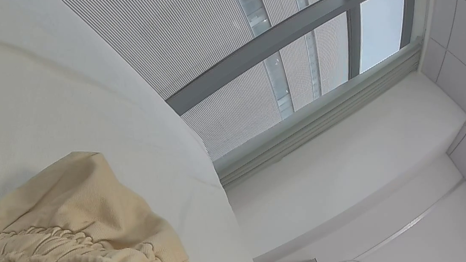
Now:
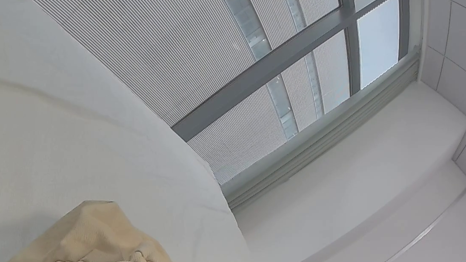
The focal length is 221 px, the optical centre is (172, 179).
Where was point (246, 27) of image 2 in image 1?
[247, 6]
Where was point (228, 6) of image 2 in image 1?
out of view
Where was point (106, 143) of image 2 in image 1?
[95, 108]
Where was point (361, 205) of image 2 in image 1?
[353, 189]
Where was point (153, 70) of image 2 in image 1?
[149, 41]
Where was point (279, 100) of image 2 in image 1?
[276, 80]
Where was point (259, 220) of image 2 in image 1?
[250, 198]
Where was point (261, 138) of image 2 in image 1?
[256, 116]
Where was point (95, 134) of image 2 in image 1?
[85, 98]
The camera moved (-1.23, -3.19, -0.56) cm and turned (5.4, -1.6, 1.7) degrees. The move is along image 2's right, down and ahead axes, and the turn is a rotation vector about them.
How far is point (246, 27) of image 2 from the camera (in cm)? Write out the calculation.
Match in image 1: (247, 6)
Lens distortion: too large to triangulate
Depth ≈ 116.4 cm
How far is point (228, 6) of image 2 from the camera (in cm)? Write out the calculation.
Match in image 1: out of view, so can't triangulate
Depth ≈ 104.2 cm
